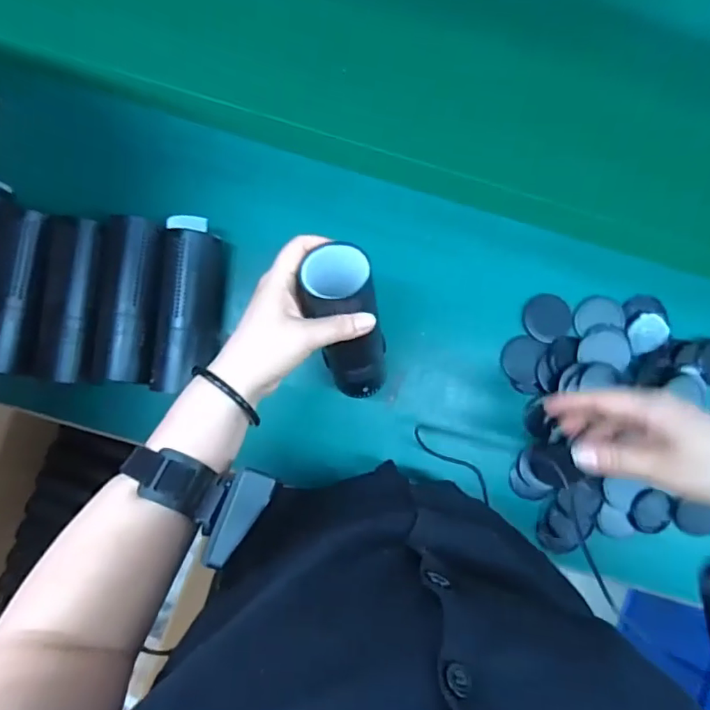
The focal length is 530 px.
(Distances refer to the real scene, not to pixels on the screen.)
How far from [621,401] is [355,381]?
23.5 cm

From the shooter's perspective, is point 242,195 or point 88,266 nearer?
point 88,266

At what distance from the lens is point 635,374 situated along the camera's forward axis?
0.530m

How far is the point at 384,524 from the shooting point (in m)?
0.314

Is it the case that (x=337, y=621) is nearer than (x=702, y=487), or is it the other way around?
(x=337, y=621)

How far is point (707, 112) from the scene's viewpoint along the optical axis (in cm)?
72.1

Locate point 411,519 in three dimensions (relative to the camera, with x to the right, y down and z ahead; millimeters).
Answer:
(36, 105, 321)

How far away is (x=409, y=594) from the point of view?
0.219m

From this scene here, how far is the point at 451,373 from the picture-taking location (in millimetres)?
569

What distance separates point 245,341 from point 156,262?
223 millimetres

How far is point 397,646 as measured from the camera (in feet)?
0.624

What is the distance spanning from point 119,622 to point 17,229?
42.1 cm

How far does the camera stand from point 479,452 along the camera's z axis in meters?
0.553

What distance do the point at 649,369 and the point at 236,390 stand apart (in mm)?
424

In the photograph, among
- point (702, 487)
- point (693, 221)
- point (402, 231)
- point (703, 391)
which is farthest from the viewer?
point (693, 221)

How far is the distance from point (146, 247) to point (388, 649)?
47.4 centimetres

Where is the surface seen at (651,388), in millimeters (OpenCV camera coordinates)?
(304, 36, 520)

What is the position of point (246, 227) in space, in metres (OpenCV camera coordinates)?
(-0.126, -0.148, 0.650)

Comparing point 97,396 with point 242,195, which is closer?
point 97,396

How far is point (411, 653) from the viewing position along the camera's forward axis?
18.8 centimetres

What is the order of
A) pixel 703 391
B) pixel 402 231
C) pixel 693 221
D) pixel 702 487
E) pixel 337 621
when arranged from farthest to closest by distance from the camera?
1. pixel 693 221
2. pixel 402 231
3. pixel 703 391
4. pixel 702 487
5. pixel 337 621

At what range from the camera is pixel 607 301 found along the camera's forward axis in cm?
56.0

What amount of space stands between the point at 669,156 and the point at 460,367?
491 mm
